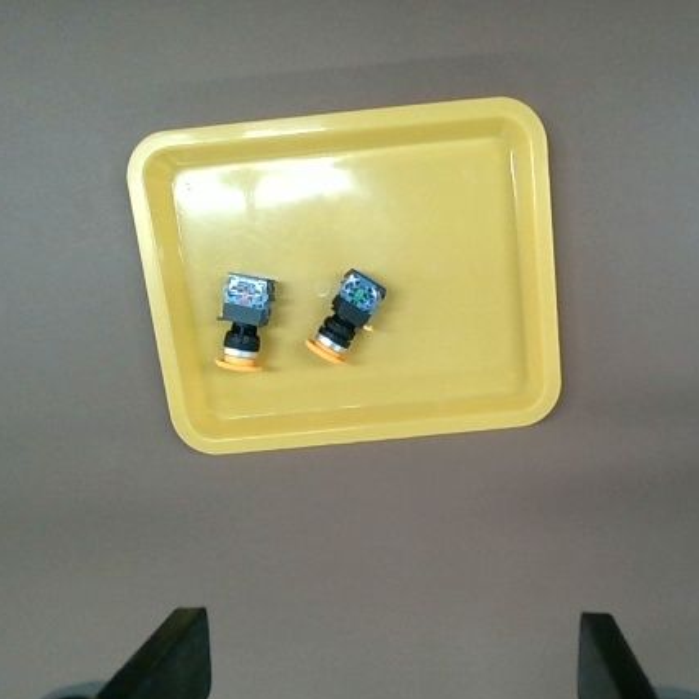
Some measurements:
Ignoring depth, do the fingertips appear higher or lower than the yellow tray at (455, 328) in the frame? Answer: In the frame, the fingertips appear lower than the yellow tray at (455, 328).
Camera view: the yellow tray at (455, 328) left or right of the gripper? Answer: Right, no doubt.
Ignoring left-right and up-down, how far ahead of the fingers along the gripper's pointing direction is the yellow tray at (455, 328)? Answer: I'd say 40.3 centimetres.
